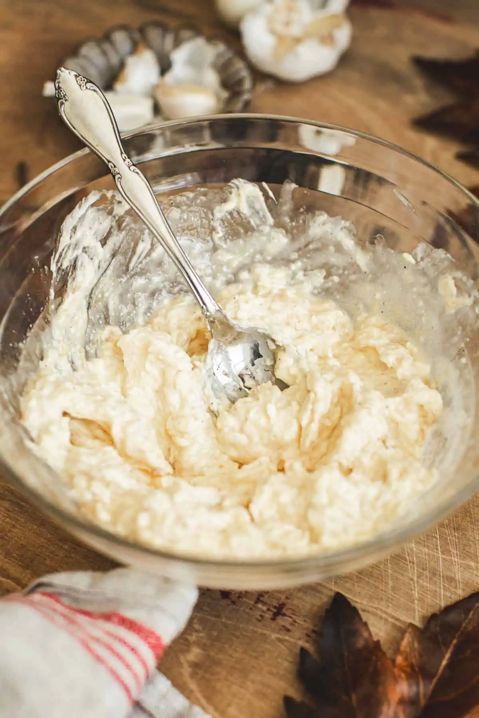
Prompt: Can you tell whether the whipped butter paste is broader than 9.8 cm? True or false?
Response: true

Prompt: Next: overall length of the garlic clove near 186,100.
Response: 3.3 cm

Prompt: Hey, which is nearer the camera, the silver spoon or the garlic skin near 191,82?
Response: the silver spoon

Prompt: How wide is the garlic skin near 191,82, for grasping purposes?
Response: 3.4 cm

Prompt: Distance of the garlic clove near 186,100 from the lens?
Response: 52.1 cm

